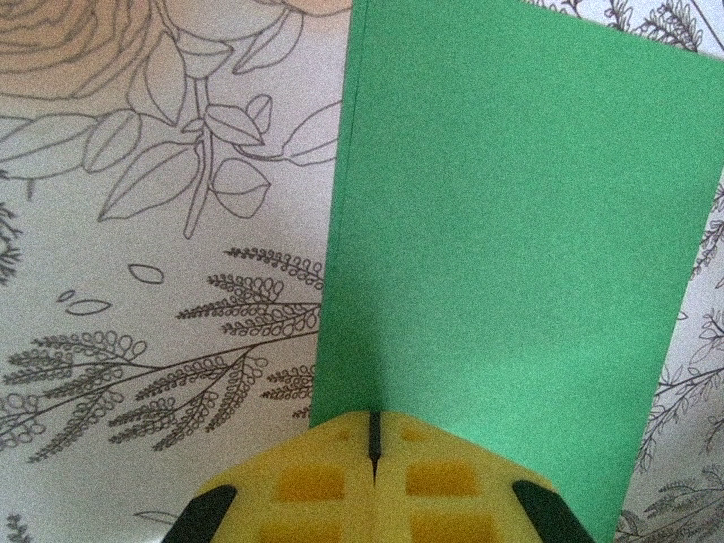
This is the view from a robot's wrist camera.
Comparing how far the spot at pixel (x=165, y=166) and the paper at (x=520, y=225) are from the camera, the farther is the paper at (x=520, y=225).
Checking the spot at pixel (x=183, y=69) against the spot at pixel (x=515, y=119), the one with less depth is the spot at pixel (x=183, y=69).
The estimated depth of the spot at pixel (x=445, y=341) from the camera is 9 cm.
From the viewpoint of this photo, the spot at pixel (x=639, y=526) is 14 cm away.
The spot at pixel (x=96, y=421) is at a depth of 8 cm.
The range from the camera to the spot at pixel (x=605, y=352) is 11 cm.
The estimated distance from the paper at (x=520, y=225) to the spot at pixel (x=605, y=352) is 5 cm.
